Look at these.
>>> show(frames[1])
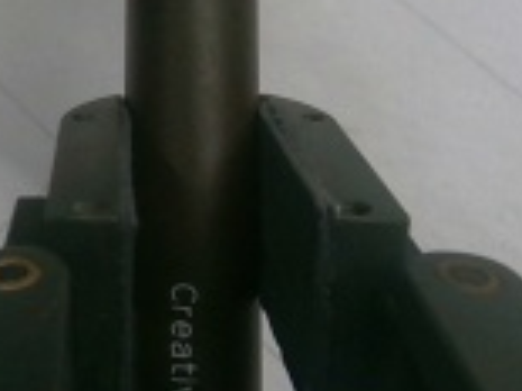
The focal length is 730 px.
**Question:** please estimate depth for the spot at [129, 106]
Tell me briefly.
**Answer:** Roughly 0.090 meters from the viewpoint.

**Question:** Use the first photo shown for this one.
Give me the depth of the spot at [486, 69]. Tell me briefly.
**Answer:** I'd say 0.201 meters.

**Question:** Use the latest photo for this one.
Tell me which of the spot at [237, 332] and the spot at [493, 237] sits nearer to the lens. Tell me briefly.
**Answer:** That would be the spot at [237, 332].

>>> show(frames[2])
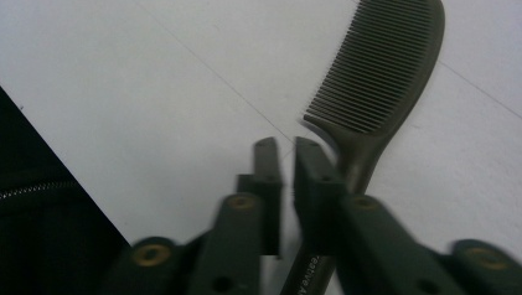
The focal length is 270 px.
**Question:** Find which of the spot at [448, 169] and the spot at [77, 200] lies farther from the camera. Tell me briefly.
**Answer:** The spot at [77, 200] is further away.

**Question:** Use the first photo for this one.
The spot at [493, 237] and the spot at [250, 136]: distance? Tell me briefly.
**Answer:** roughly 0.112 meters

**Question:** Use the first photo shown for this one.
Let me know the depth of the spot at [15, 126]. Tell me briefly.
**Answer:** Somewhere near 0.169 meters.

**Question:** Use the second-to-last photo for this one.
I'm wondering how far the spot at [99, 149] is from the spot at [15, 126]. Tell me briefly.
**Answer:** The distance is about 0.096 meters.

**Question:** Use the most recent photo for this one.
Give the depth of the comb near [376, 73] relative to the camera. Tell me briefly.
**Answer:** Roughly 0.152 meters from the viewpoint.

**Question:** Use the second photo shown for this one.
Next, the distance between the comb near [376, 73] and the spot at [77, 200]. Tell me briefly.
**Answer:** Best guess: 0.198 meters.

